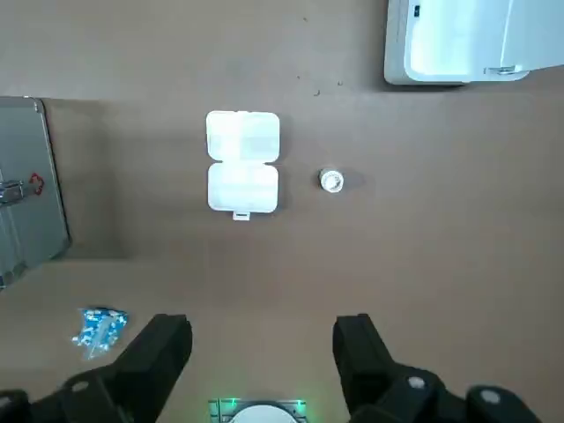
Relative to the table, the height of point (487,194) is 0.0 inches.
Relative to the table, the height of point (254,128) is 0.8 inches.
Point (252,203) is 0.7 inches above the table.
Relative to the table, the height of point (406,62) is 4.4 inches.
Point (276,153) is 0.6 inches above the table.
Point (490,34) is 1.1 inches above the table.
